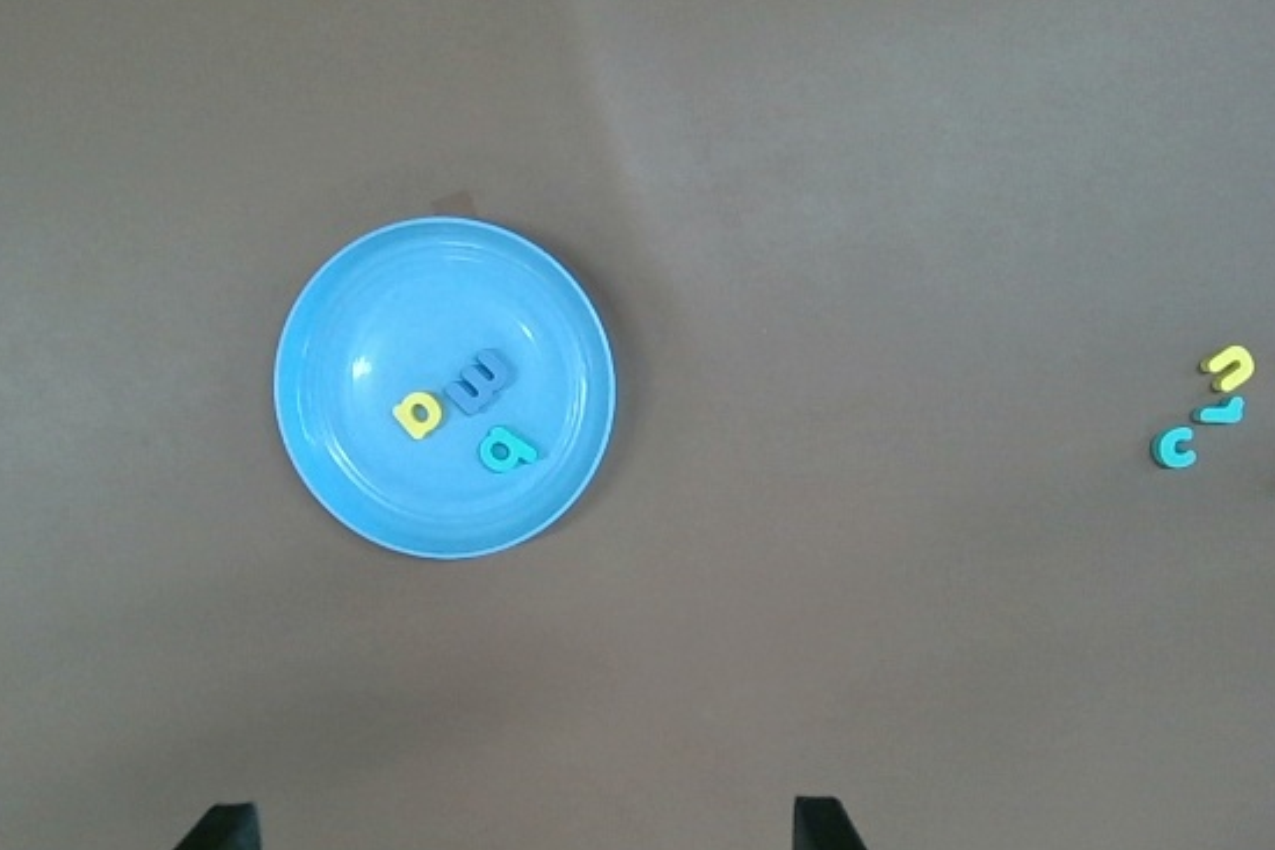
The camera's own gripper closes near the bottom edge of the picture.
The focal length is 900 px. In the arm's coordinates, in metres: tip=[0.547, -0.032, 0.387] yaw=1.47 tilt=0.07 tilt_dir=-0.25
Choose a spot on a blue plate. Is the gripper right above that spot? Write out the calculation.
Blue plate: pixel (449, 454)
Going straight down, the gripper lands at: (576, 487)
Offset right in the image ≈ -0.077 m
Offset up in the image ≈ 0.018 m
Image right, in the arm's axes = (cos(yaw), sin(yaw)) = (cos(1.47), sin(1.47)) = (0.101, 0.995)
Image up, in the arm's axes = (-sin(yaw), cos(yaw)) = (-0.995, 0.101)
Move = offset right · image right + offset up · image up = -0.077 · (0.101, 0.995) + 0.018 · (-0.995, 0.101) = (-0.026, -0.075) m
New position = tip + move = (0.547, -0.032) + (-0.026, -0.075) = (0.521, -0.107) m
Distance to move = √((-0.026)² + (-0.075)²) = 0.079 m
Lined up (within 0.02 m)? 0.079 ≥ 0.02, so no
